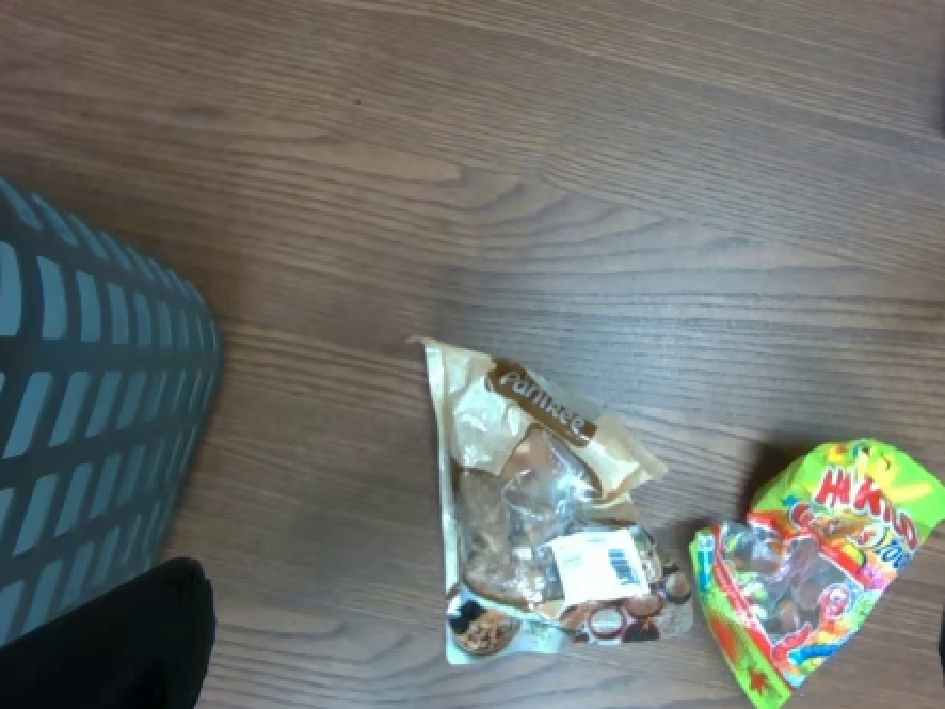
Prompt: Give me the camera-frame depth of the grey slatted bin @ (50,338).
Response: About 21.0 cm.

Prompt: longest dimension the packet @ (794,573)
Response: 15.4 cm.

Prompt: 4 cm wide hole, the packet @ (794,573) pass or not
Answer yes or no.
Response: No

